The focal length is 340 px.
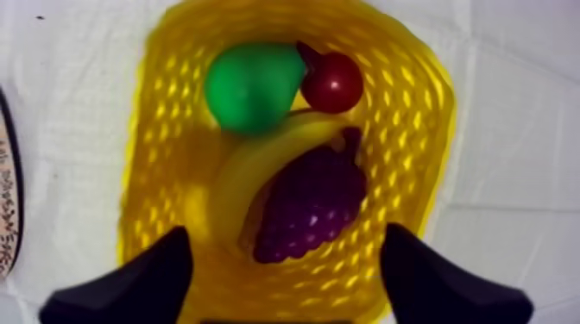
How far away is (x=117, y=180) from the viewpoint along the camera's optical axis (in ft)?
0.84

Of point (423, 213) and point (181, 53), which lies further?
point (423, 213)

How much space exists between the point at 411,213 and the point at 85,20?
0.30m

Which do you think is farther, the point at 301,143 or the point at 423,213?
the point at 301,143

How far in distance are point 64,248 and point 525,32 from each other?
0.53m

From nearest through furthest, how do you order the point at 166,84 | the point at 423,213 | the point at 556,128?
the point at 166,84, the point at 423,213, the point at 556,128

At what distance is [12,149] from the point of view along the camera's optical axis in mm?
232

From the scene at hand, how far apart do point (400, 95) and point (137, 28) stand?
8.29 inches

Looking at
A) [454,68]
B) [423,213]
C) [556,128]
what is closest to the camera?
[423,213]

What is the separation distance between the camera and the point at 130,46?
236 mm

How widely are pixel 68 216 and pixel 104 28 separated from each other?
0.17m

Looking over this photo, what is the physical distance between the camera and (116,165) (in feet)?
0.83

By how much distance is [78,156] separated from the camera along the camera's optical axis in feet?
0.81

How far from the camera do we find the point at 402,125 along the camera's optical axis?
0.737 ft

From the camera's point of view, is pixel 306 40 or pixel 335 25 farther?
pixel 306 40

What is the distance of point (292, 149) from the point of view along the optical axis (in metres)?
0.24

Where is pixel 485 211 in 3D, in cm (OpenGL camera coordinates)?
(20.2, -5.3, -32.3)

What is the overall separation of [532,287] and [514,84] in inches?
11.38

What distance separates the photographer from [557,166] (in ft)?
1.09

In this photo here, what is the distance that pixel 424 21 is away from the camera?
0.886ft

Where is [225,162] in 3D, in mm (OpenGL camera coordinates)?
(-56, 1, -252)

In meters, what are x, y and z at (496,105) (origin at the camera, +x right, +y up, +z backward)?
(0.203, 0.060, -0.300)

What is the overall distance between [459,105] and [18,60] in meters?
0.42
